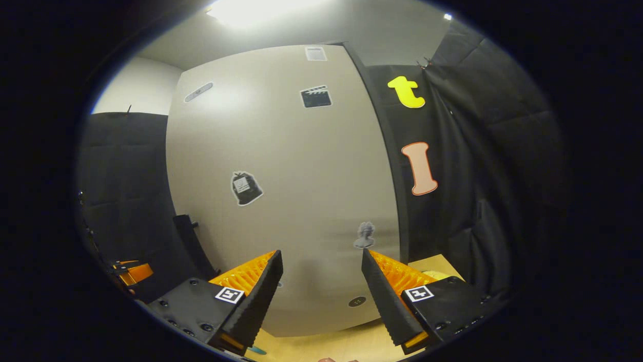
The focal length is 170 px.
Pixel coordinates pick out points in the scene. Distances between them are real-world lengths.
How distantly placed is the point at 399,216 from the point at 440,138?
66.8 centimetres

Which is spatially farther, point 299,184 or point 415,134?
point 415,134

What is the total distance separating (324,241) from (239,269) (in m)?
0.147

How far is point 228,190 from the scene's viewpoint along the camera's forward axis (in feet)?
0.681

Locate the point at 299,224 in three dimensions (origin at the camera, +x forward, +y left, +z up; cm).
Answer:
(21.9, 3.0, -6.9)

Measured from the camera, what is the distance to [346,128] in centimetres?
21.5

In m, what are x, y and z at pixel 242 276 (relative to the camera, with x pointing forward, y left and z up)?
(0.086, 0.055, -0.075)

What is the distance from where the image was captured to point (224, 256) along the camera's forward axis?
0.208 metres

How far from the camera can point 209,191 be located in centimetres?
20.5

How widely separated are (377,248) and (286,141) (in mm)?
230

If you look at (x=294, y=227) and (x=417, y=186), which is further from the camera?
(x=417, y=186)

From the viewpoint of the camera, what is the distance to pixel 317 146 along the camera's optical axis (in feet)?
0.705

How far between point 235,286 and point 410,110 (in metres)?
0.876

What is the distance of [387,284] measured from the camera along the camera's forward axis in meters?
0.078

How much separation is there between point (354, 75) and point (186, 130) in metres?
0.302

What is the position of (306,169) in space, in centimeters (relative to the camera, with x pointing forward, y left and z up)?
(21.5, 2.0, 1.8)

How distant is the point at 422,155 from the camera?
0.632 metres

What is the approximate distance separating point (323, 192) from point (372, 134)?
117 millimetres

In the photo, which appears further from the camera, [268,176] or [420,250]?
[420,250]

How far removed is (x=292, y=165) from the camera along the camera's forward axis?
21.4cm

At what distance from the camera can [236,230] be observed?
0.210 meters
